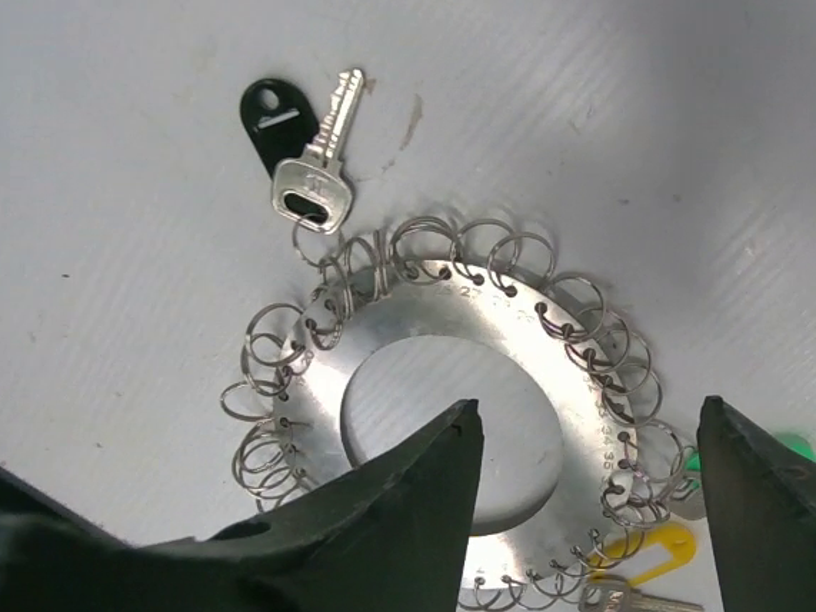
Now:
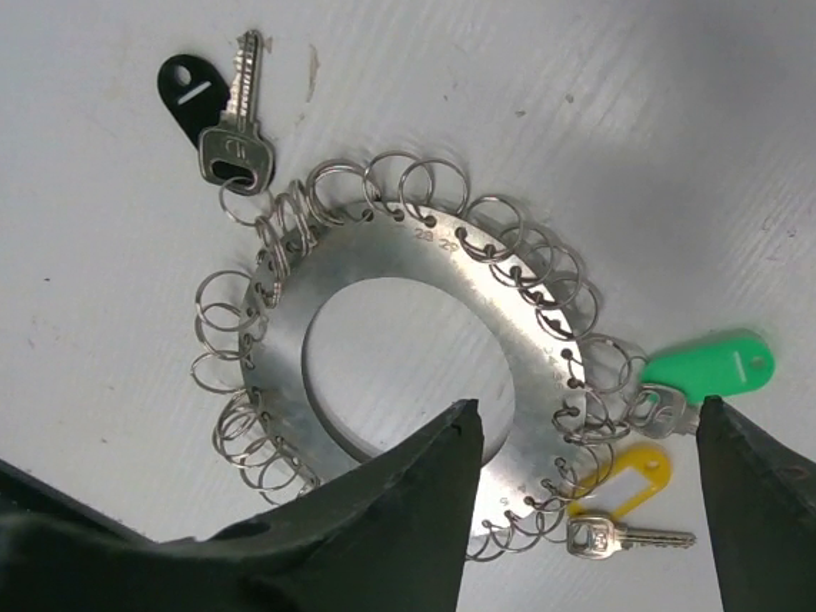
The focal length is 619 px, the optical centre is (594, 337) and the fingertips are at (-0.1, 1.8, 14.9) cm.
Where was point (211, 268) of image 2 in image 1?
[264, 297]
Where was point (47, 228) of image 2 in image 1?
[76, 224]
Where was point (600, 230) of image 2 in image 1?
[678, 322]
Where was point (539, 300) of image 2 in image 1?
[607, 384]
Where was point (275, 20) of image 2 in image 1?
[382, 63]
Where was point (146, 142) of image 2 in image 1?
[211, 157]
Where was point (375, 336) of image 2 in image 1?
[424, 389]
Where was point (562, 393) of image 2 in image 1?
[610, 472]
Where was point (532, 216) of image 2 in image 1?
[613, 300]
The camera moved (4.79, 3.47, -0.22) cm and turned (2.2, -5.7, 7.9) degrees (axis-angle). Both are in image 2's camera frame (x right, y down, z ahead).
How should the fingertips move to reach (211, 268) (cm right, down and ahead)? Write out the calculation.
Match in image 1: (264, 297)
Lens distortion: small
Without the rotation = (264, 297) rotated by (-2.2, 5.7, -7.9) degrees = (339, 362)
Parallax in x = 339 - 211 = 128 px
Pixels from centre = 339 - 594 = -255 px
Depth = (focal length · move right - pixels from centre · move ahead) / parallax = (619 · 4.79 - (-255) · (-0.22)) / 128 = (2965.01 - 56.1) / 128 = 2908.91 / 128 = 22.7 cm
Right of the camera ≈ -14.2 cm
Down from the camera ≈ -2.5 cm
From the fingertips = (right, down, depth) - fingertips = (-14.2, -2.5, 22.7) - (-0.1, 1.8, 14.9) = (-14.1, -4.3, 7.8) cm
Would closing now pinch that exact spot? no
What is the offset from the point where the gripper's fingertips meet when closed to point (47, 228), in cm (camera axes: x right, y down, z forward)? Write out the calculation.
Match in image 1: (76, 224)
Lens distortion: small
Without the rotation = (76, 224) rotated by (-2.2, 5.7, -7.9) degrees = (167, 318)
Parallax in x = 167 - 47 = 120 px
Pixels from centre = 167 - 594 = -427 px
Depth = (focal length · move right - pixels from centre · move ahead) / parallax = (619 · 4.79 - (-427) · (-0.22)) / 120 = (2965.01 - 93.94) / 120 = 2871.07 / 120 = 23.9 cm
Right of the camera ≈ -21.4 cm
Down from the camera ≈ -4.3 cm
From the fingertips = (right, down, depth) - fingertips = (-21.4, -4.3, 23.9) - (-0.1, 1.8, 14.9) = (-21.3, -6.1, 9.0) cm
Would closing now pinch that exact spot? no
